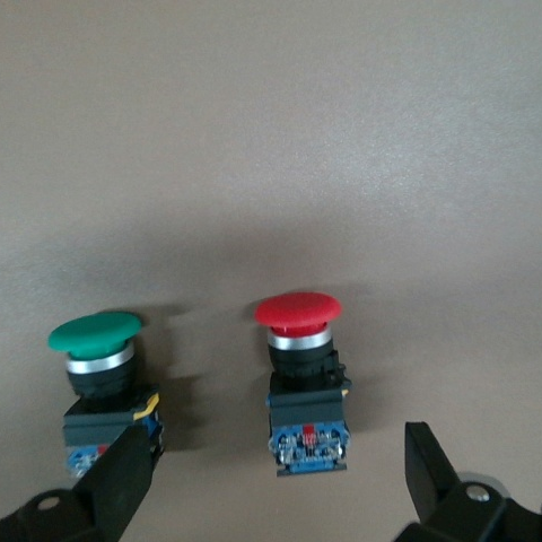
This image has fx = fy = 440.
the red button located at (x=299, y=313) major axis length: 3.8 centimeters.
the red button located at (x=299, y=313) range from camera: 19.4 centimeters.
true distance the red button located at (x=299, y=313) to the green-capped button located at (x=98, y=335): 9.0 centimeters.
